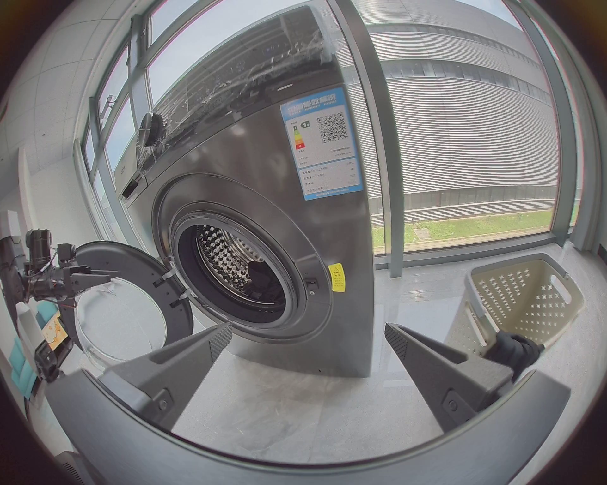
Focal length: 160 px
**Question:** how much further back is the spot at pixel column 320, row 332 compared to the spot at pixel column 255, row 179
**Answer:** Approximately 133 millimeters

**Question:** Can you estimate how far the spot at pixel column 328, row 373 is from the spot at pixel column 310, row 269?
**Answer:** Approximately 457 millimeters

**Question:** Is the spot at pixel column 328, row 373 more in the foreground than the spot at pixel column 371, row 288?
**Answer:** No

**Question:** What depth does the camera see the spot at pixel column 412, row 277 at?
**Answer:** Approximately 763 millimeters

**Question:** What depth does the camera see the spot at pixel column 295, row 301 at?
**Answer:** Approximately 298 millimeters

